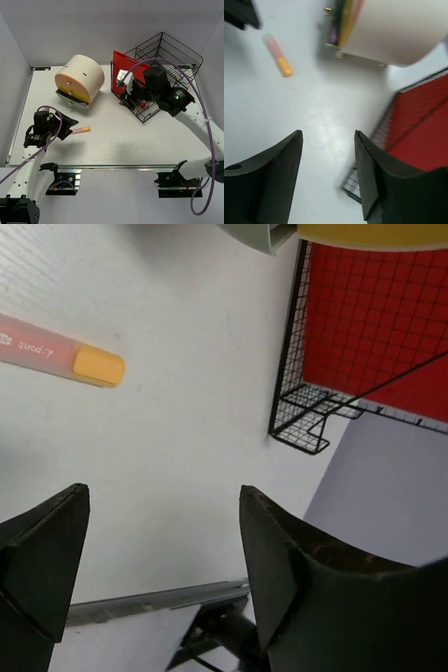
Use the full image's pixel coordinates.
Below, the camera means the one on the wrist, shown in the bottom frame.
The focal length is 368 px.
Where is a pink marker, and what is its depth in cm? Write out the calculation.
Location: (25, 340)
Opposite edges: (22, 366), (33, 325)
Size in pixels = √((33 - 22)² + (366 - 325)²) = 42 px
True size ≈ 2.4 cm
Distance = focal length · true size / size in pixels = 368 · 2.4 / 42 = 21.0 cm
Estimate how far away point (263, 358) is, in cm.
42.5
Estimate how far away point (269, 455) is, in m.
0.545
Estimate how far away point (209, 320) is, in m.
0.327
